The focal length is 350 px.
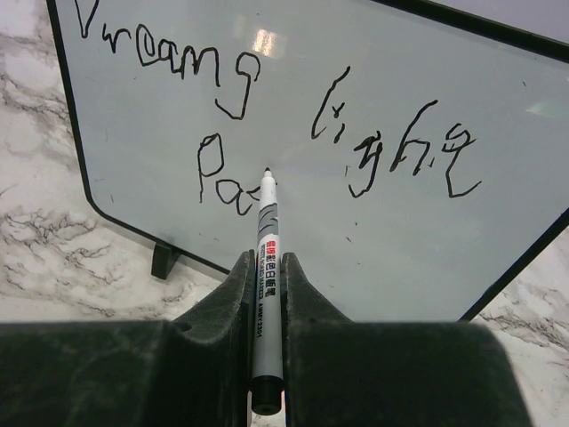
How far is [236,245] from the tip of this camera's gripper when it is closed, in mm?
108

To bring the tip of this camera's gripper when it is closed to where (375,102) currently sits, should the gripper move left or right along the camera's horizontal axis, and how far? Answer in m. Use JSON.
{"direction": "right", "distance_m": 0.047}

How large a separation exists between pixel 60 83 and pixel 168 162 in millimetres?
268

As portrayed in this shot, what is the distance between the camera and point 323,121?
17.7 cm

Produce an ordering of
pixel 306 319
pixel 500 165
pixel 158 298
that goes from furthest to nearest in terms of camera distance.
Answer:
1. pixel 158 298
2. pixel 500 165
3. pixel 306 319

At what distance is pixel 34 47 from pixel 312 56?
1.416 ft

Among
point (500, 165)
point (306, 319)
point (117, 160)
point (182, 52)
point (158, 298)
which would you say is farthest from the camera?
point (158, 298)

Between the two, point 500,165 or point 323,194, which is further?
point 323,194

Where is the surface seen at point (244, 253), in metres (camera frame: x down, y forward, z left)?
(0.016, 0.147, 0.018)

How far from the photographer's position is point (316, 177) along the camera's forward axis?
0.197m

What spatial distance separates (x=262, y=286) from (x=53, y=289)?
236 mm

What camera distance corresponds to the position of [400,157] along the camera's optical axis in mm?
173

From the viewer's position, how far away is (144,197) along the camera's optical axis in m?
0.259

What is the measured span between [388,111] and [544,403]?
10.58 inches

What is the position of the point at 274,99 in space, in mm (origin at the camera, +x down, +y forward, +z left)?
(-60, 179, 7)

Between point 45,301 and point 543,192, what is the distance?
33.5 centimetres

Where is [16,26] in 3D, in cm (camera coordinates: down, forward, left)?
(-24.0, 43.6, 34.2)

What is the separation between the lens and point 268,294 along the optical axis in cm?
11.8

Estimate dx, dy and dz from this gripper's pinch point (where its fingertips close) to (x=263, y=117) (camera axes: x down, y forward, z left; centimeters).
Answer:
(-7.2, 3.8, 0.7)

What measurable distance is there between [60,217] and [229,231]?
0.173 meters

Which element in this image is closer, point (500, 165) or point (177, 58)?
point (500, 165)

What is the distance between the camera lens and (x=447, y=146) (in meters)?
0.162

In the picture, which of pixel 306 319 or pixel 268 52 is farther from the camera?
pixel 268 52

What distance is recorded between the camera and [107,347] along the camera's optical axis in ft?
0.109

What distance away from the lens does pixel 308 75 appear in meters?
0.166

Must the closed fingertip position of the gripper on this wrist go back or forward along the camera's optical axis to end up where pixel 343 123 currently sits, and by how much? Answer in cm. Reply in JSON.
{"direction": "forward", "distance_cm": 2.5}

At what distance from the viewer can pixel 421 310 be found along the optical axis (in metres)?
0.225
